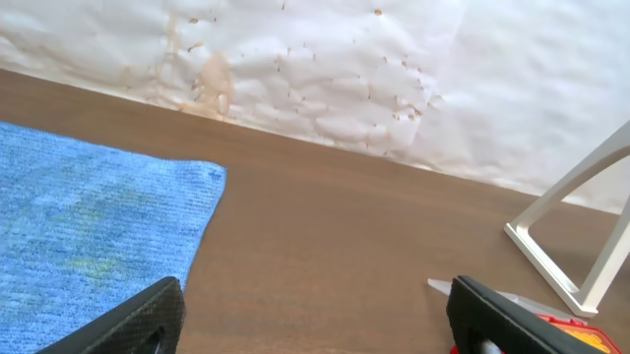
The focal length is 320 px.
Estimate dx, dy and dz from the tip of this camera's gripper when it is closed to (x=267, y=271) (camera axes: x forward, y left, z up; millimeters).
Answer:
(221, 41, -58)

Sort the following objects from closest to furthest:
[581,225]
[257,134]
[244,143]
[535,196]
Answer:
[244,143]
[257,134]
[581,225]
[535,196]

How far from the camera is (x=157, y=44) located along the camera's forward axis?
527 mm

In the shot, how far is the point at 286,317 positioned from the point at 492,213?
449 mm

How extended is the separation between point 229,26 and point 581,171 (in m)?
0.55

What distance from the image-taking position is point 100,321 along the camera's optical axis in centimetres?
7.2

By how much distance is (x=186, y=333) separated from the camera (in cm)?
24.5

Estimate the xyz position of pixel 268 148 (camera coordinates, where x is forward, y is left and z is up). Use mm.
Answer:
(547, 68, 50)

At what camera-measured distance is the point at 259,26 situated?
524mm

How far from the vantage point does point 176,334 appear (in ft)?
0.32

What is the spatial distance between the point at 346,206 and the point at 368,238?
66mm

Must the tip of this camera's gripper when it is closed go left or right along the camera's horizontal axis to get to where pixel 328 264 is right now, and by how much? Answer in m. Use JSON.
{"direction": "right", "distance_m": 0.022}

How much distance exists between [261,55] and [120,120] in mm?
249

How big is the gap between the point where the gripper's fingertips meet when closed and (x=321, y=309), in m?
0.22

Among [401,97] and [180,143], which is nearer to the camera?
[180,143]

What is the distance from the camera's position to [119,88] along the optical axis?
1.825 ft

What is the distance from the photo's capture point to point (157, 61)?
1.768 feet

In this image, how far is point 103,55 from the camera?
0.53 m

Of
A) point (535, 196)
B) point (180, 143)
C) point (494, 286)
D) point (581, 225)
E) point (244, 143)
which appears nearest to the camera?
point (494, 286)

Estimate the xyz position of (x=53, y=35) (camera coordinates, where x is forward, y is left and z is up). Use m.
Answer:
(0.512, 0.412, 0.231)

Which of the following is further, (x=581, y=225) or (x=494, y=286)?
(x=581, y=225)

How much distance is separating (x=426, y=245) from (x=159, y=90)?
0.51 meters

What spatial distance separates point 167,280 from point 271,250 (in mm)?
256

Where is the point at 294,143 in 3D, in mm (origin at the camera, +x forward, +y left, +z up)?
(595, 24, 65)

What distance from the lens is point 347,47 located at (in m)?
0.55

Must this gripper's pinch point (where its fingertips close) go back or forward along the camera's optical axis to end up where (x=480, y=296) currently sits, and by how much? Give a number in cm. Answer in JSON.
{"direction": "back", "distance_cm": 2.0}

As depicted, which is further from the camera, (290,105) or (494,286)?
(290,105)
